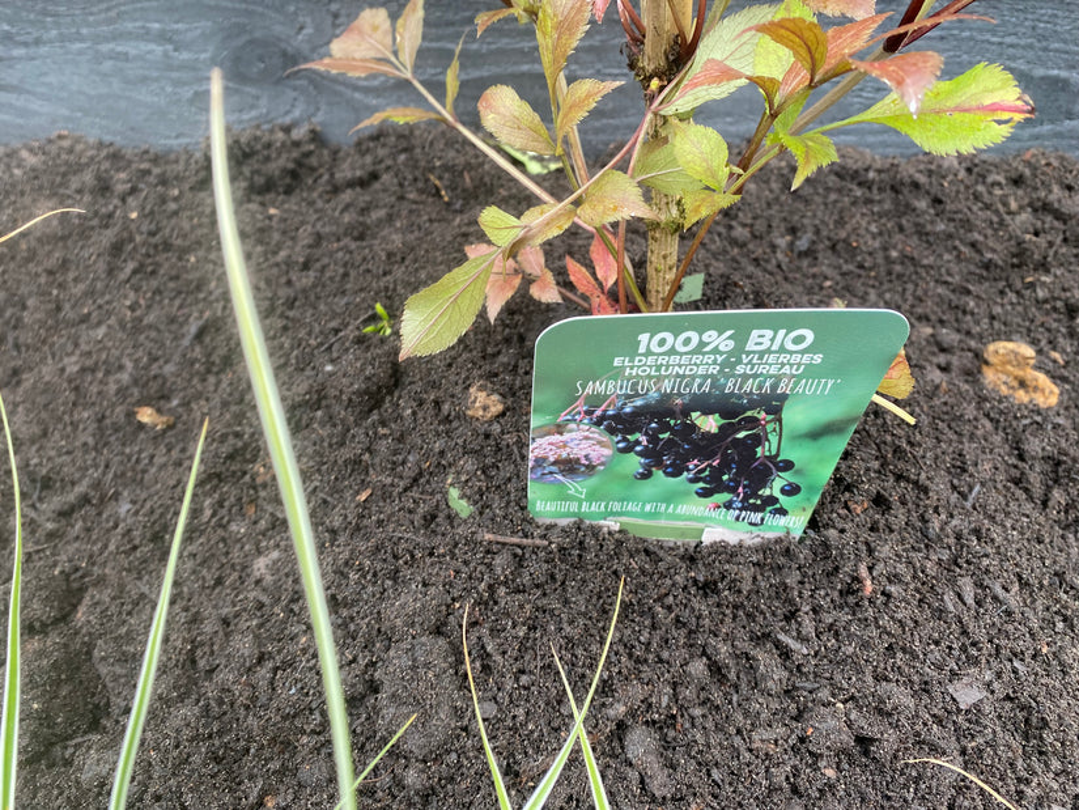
1. The surface at x=243, y=533 vs the reddish leaf at x=352, y=67, which is nearer the lens?
[1] the surface at x=243, y=533
[2] the reddish leaf at x=352, y=67
[2]
2. What is the depth value of the plant label tag?
[1] 19.8 centimetres
[2] 32.5 centimetres
[3] 12.0 centimetres
[2]
3. Please tell me the depth of the surface at x=985, y=517 as seen from the camera.
[1] 38.7 centimetres
[2] 22.9 centimetres
[3] 65.5 centimetres
[1]
4. Please determine whether the surface at x=797, y=592 is closer to the camera than the surface at x=708, y=278.
[1] No
[2] Yes
[2]
